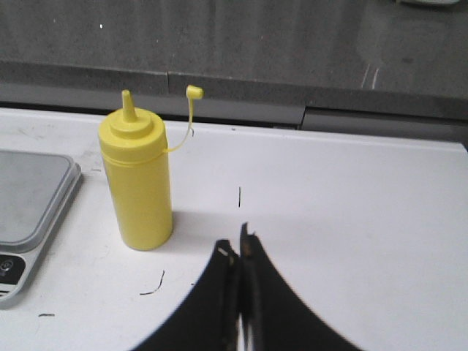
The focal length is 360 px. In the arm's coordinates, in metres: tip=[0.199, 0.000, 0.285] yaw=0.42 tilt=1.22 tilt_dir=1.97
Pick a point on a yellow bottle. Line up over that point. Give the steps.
Yellow bottle: pixel (132, 131)
Going straight down, the gripper lands: below the picture
Error right in the picture ≈ -0.088 m
Error up in the picture ≈ 0.194 m
Picture right, in the arm's axes = (cos(yaw), sin(yaw)) = (cos(0.42), sin(0.42)) = (0.913, 0.408)
Picture up, in the arm's axes = (-sin(yaw), cos(yaw)) = (-0.408, 0.913)
Move = error right * picture right + error up * picture up = -0.088 * (0.913, 0.408) + 0.194 * (-0.408, 0.913) = (-0.159, 0.141) m
Target = tip + move = (0.199, 0.000) + (-0.159, 0.141) = (0.040, 0.141) m
Length of the move = sqrt((-0.159)^2 + 0.141^2) = 0.213 m
Lined up already (within 0.02 m)? 0.213 >= 0.02, so no
